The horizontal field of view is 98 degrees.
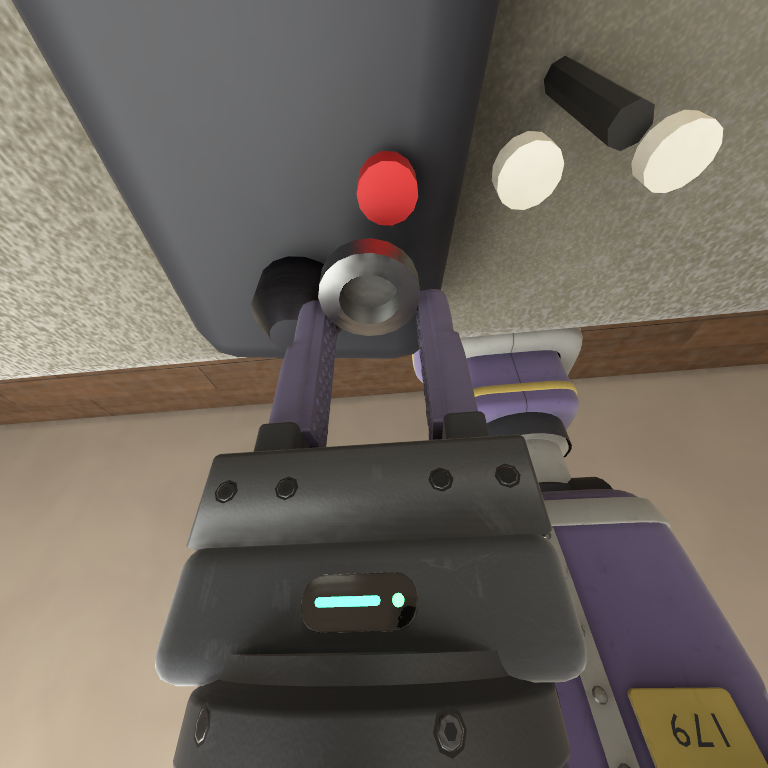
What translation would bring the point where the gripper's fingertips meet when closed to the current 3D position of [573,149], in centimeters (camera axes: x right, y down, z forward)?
(10.1, -9.3, 4.3)

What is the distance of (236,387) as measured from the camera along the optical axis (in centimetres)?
151.3

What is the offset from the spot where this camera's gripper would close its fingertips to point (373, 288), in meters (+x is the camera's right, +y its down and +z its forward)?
(0.000, -0.006, -0.010)

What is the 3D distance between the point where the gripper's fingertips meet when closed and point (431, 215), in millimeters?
44

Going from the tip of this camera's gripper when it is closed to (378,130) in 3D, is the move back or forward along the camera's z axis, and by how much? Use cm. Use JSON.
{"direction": "back", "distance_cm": 2.3}

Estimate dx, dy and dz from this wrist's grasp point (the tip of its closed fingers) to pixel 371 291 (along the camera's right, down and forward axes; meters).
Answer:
(-0.001, -0.005, -0.009)

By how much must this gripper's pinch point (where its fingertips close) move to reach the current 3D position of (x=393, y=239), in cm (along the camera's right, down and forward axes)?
(0.7, -3.1, 0.6)

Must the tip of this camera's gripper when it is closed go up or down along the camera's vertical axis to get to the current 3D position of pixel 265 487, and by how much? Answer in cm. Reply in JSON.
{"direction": "down", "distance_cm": 4.9}

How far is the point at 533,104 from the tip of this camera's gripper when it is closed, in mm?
130

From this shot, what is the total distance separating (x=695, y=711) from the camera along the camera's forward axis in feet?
0.717

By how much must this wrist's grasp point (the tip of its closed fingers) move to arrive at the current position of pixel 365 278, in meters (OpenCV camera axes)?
(-0.003, -0.009, -0.013)

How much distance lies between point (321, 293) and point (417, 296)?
1.25 inches

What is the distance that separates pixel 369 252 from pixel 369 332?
32mm

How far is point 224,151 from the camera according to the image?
0.356ft

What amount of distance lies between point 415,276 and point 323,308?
0.033 m

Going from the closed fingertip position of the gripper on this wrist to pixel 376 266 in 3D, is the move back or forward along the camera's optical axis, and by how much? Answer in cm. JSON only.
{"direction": "back", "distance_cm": 2.6}

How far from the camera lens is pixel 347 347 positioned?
0.600 ft

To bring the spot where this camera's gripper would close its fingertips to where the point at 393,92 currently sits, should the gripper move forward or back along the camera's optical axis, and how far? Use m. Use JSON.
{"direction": "back", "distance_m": 0.030}

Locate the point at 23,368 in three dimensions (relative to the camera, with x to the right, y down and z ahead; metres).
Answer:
(-0.323, -0.014, 0.297)

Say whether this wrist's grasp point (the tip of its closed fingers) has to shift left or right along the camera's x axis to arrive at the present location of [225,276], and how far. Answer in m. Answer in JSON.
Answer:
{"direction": "left", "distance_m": 0.066}
